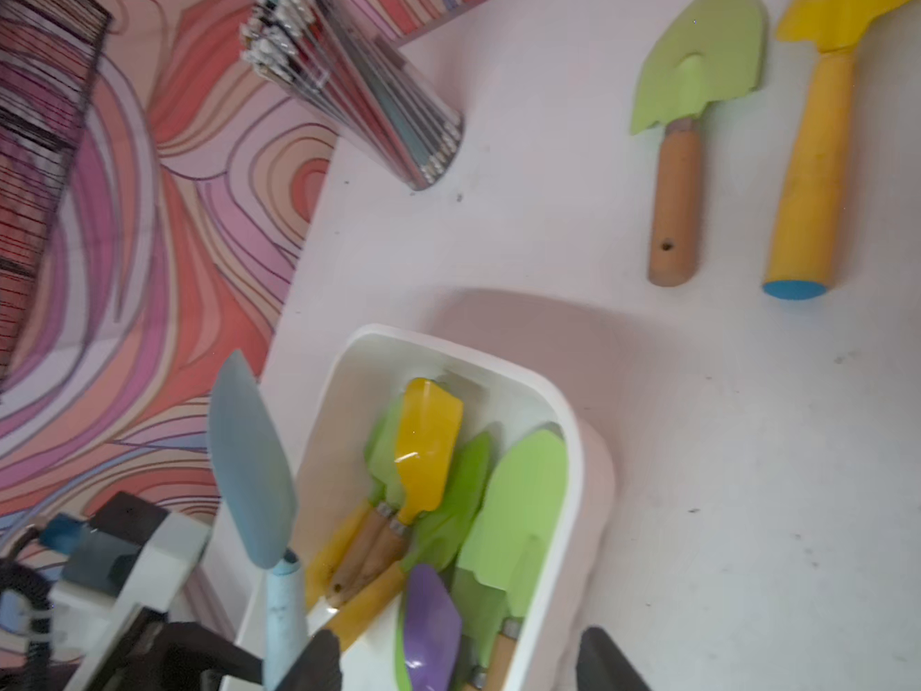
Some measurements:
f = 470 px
From the tips of the fingers, how far is it to the yellow shovel near (841,1) (cm)?
Answer: Around 30.7 cm, I'd say.
How far must the end effector travel sideways and vertically to aim directly at the wooden handle near (799,276) (cm)?
Answer: 15.2 cm to the right and 3.8 cm up, then it's aligned.
how far till the fingertips are even with the purple shovel near (430,637)
Use cm.
Answer: Around 13.9 cm forward.
Compute the depth of the wooden handle near (799,276) in camera coordinates. Use cm.
Answer: The wooden handle near (799,276) sits about 20.7 cm away.
Tell me which way, left or right, the TCP should go for the purple shovel near (430,637).
Answer: I'm going with left.
